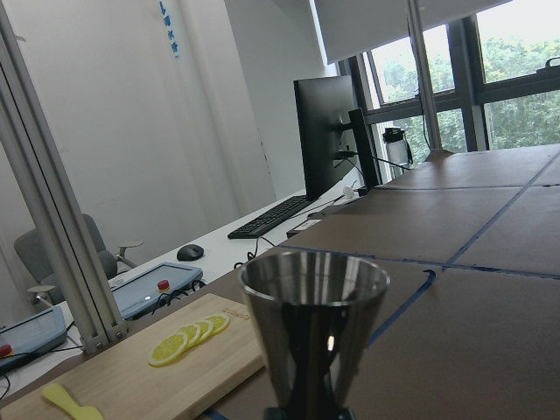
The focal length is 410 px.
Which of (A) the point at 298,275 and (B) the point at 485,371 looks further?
(B) the point at 485,371

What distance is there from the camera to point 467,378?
1.297 ft

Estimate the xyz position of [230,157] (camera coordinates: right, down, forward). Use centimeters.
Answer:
(-33.3, -36.3, 271.5)

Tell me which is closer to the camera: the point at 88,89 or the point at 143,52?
the point at 88,89

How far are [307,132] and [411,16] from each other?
588 millimetres

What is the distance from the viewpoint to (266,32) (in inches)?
99.92

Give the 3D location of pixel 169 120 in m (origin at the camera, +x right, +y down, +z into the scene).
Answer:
(-0.778, -0.644, 2.847)

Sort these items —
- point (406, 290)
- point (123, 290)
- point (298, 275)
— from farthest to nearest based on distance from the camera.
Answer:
point (123, 290)
point (406, 290)
point (298, 275)

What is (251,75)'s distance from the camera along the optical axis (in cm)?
246.3

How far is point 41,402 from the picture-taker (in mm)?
508

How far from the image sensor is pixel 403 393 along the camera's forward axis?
399 mm

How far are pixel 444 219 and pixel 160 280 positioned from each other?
750mm

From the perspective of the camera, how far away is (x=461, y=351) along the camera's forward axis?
0.436 m

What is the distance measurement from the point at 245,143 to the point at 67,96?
107.7 centimetres

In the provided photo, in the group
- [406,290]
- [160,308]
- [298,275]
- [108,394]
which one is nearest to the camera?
[298,275]

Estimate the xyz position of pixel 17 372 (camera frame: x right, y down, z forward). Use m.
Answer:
(-0.567, 0.344, 0.870)

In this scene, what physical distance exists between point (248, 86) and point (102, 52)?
95.1 cm

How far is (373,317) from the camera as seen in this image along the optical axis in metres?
0.147

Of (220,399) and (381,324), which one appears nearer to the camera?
(220,399)

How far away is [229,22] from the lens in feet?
7.691

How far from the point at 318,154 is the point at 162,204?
192.1 centimetres

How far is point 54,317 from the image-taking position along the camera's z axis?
1.053m

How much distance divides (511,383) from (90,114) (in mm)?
2627
